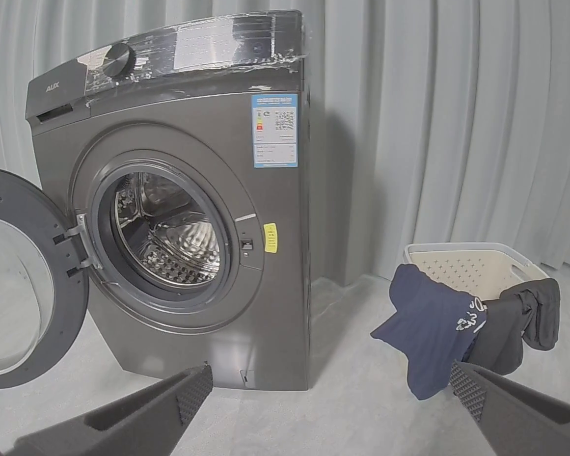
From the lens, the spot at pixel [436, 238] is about ninety-six centimetres away.
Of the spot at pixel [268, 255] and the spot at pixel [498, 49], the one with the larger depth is the spot at pixel [498, 49].
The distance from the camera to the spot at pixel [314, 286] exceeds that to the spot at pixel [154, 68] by seventy-six centimetres.
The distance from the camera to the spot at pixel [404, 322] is forty-nine centimetres.
